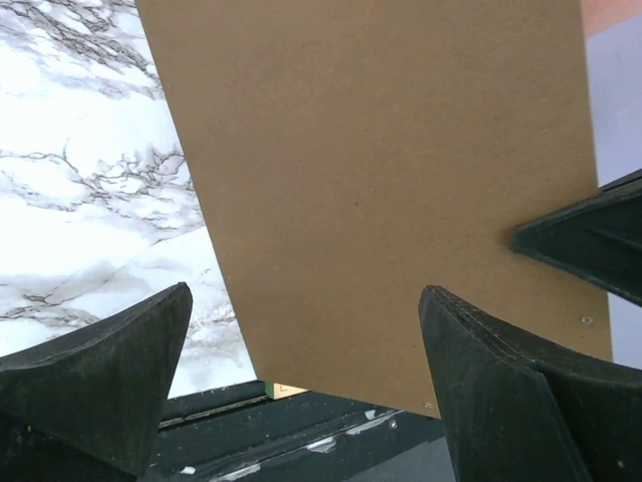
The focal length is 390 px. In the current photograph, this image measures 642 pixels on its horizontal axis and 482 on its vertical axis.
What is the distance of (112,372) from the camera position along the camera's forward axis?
0.302ft

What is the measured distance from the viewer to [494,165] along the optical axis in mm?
203

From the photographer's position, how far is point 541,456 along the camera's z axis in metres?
0.07

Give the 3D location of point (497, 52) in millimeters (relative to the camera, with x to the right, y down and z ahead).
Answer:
(82, -91, 184)

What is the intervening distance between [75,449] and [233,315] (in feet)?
1.03

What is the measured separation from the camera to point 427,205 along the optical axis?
0.762ft

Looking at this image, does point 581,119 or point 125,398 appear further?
point 581,119

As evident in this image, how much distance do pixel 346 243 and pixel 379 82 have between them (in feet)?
0.35

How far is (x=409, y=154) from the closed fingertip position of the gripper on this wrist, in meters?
0.12

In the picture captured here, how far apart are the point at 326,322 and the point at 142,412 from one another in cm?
21.8

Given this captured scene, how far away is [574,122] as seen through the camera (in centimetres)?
17.6

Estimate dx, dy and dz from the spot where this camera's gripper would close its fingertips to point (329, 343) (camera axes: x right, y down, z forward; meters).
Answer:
(0.011, 0.062, 0.176)

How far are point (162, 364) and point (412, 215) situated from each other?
0.552 ft

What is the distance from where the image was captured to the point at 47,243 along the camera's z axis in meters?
0.30

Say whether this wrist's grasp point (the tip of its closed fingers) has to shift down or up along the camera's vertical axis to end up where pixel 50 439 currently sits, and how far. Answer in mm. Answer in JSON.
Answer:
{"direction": "down", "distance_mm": 17}

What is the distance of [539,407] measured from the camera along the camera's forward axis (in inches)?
2.72

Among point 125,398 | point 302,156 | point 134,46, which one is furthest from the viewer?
point 134,46

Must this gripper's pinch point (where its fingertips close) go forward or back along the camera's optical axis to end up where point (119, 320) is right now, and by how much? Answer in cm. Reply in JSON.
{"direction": "back", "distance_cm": 4.5}

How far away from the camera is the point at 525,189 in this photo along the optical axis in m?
0.20

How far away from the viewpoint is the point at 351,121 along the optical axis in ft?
0.80

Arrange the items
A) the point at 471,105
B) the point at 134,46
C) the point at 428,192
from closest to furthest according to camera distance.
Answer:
the point at 471,105 < the point at 428,192 < the point at 134,46

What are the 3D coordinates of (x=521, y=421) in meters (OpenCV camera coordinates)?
(0.038, 0.034, 0.075)

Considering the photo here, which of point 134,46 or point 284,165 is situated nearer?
point 284,165

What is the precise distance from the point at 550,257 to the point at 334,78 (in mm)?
158

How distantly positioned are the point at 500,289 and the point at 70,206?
1.041ft

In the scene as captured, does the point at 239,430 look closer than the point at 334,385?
No

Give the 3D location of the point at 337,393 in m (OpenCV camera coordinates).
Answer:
(0.012, 0.128, 0.342)
